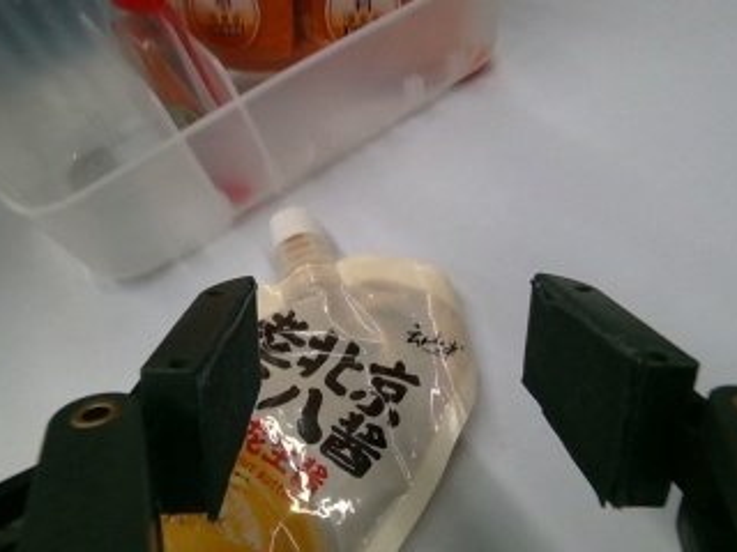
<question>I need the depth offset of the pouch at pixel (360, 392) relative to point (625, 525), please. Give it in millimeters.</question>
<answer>27mm</answer>
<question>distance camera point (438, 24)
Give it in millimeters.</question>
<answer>206mm</answer>
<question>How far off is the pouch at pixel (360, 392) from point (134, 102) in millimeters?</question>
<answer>225mm</answer>
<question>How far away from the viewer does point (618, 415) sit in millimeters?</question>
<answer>71mm</answer>
